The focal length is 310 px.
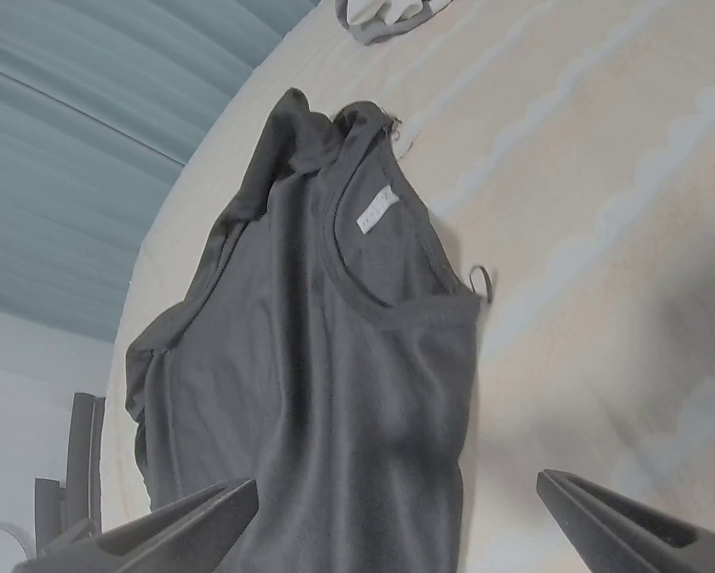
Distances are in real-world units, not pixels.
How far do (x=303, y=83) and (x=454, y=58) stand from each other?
1.037 feet

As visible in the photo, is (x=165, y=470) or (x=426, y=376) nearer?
(x=426, y=376)

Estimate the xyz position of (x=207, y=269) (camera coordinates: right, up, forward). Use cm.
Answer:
(-18.0, 2.3, 35.5)

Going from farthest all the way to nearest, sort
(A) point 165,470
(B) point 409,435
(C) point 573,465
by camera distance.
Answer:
(A) point 165,470
(B) point 409,435
(C) point 573,465

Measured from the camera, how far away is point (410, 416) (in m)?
0.124

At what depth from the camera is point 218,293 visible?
1.044 feet

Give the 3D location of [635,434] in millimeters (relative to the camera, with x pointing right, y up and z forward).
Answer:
(90, -46, 69)

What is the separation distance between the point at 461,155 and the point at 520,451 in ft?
0.507

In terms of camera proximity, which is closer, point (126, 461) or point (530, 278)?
point (530, 278)

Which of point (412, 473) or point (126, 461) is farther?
point (126, 461)

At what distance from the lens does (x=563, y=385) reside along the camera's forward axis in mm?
92

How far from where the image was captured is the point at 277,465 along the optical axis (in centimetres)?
17.0

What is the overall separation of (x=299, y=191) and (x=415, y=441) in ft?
0.711

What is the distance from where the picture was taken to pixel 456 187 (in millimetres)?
159

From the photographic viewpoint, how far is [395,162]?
0.200 metres

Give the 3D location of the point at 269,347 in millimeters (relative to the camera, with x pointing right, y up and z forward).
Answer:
(-64, -43, 216)

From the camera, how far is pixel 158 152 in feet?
4.533

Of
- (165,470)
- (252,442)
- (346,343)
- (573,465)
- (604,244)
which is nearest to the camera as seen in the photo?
(573,465)

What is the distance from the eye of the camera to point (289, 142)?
0.819 feet

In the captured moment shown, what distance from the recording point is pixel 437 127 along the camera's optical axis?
0.189 meters

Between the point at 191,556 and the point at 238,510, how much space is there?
2.2cm

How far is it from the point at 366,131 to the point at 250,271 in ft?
0.505

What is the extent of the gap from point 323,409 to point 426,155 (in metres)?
0.163
